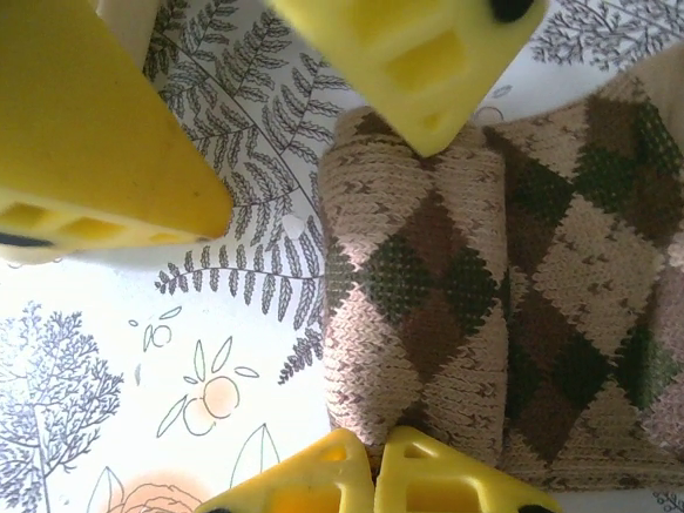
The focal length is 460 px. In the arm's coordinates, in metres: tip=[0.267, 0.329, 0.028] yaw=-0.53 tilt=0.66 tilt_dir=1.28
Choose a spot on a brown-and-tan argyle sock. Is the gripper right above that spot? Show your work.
Brown-and-tan argyle sock: at (412, 294)
Where the gripper would land: (385, 443)
Error right in the image ~ 0.010 m
Error up in the image ~ 0.031 m
Image right, in the arm's axes = (cos(yaw), sin(yaw)) = (cos(-0.53), sin(-0.53)) = (0.863, -0.506)
Image up, in the arm's axes = (-sin(yaw), cos(yaw)) = (0.506, 0.863)
Move = error right * image right + error up * image up = 0.010 * (0.863, -0.506) + 0.031 * (0.506, 0.863) = (0.024, 0.022) m
New position = tip + move = (0.267, 0.329) + (0.024, 0.022) = (0.291, 0.351) m
Length of the move = sqrt(0.024**2 + 0.022**2) = 0.033 m
Lined up (within 0.02 m)? 0.033 >= 0.02, so no
